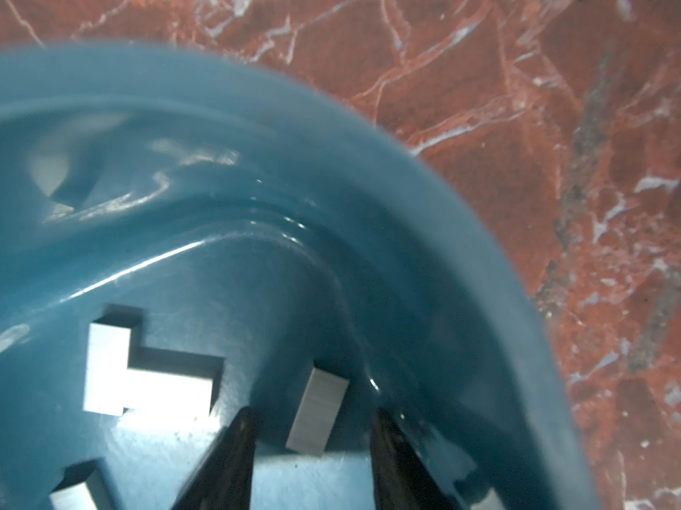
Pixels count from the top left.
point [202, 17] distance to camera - 8.4 cm.
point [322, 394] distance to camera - 9.3 cm.
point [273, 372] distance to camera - 9.3 cm.
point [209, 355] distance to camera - 8.9 cm.
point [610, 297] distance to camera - 11.3 cm.
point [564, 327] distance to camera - 11.2 cm.
